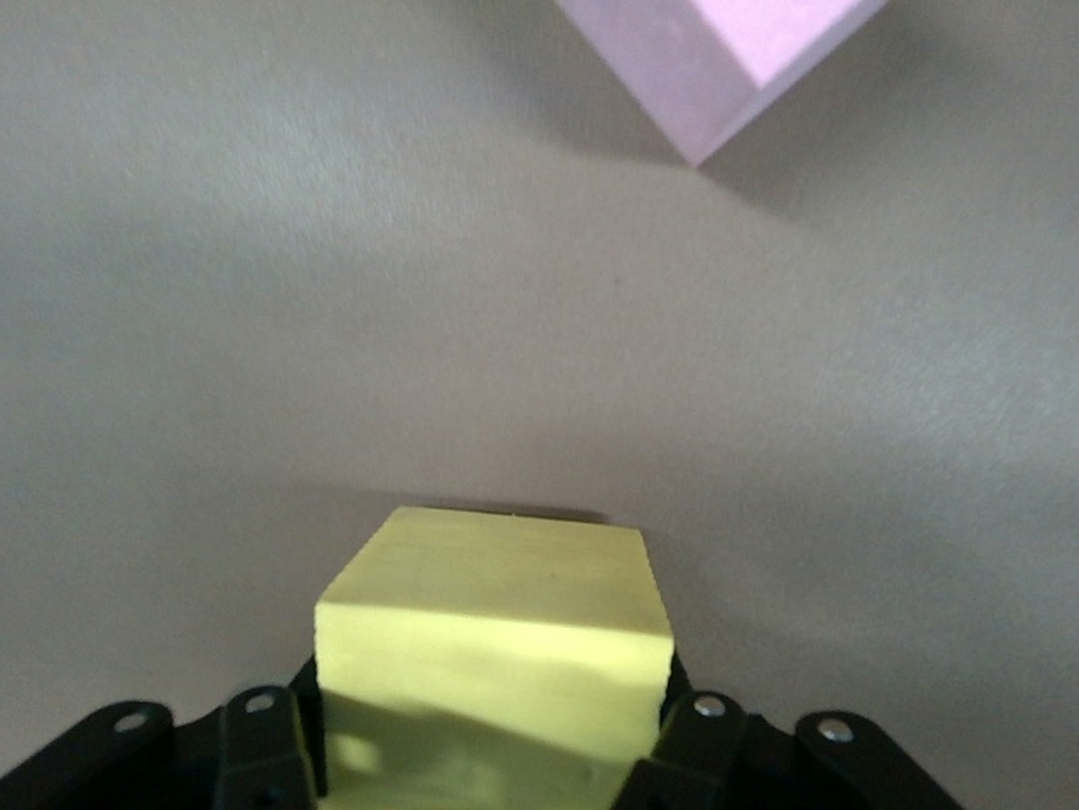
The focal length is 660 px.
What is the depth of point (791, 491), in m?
0.18
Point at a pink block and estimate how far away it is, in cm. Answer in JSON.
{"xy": [702, 63], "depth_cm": 12.3}
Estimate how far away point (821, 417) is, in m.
0.18
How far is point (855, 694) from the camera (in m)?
0.19
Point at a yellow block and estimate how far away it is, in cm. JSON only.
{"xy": [493, 648], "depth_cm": 11.3}
